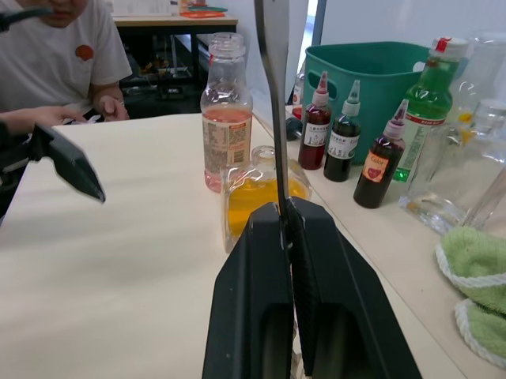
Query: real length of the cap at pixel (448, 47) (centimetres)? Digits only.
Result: 3.8
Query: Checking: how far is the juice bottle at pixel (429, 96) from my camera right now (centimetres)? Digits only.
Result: 40.9
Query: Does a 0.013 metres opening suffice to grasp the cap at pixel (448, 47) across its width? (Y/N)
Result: N
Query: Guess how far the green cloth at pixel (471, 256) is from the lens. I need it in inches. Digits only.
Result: 12.4
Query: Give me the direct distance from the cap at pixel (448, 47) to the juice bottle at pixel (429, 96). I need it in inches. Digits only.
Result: 2.4
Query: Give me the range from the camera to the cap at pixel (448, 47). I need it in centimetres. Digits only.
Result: 37.5
